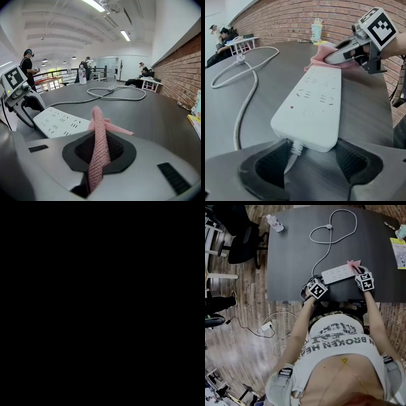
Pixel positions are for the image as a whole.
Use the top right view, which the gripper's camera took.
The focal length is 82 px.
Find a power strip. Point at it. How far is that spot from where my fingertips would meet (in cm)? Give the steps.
Where the fingertips would meet: at (317, 136), depth ≈ 11.0 cm
Power strip: at (311, 105), depth ≈ 11.7 cm
Forward = object depth - fingertip depth = 11.7 - 11.0 = 0.7 cm
Right of the fingertips ≈ -0.9 cm
Down from the fingertips ≈ -4.4 cm
Total distance = √(forward² + right² + down²) = √(0.7² + (-0.9)² + (-4.4)²) = 4.5 cm
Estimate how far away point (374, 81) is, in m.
0.26
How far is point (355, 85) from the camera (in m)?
0.22
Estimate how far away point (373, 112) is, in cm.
15.5
